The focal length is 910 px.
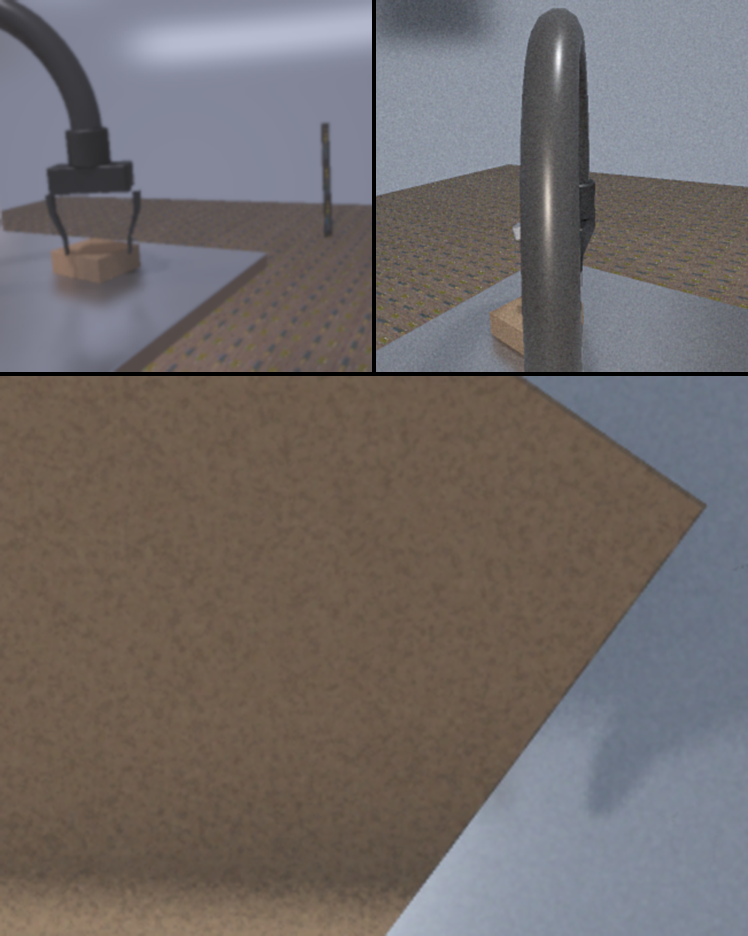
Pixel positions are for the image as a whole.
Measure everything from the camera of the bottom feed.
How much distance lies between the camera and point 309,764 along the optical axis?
12.5cm

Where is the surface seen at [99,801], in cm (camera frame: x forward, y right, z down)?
(12.4, -3.8, 2.0)

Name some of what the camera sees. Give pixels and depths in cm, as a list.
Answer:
- box (88, 553): 11.6 cm

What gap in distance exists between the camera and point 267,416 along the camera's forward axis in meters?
0.115

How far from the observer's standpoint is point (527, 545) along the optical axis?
0.122 metres

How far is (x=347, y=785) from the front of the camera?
0.415 feet

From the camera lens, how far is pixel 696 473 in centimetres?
16.7

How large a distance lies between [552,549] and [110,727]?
2.49 inches

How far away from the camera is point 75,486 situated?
0.114m

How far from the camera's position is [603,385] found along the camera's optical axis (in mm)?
162

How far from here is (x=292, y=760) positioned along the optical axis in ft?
0.410

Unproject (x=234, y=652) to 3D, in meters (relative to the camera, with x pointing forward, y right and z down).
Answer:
(0.121, -0.019, 0.000)
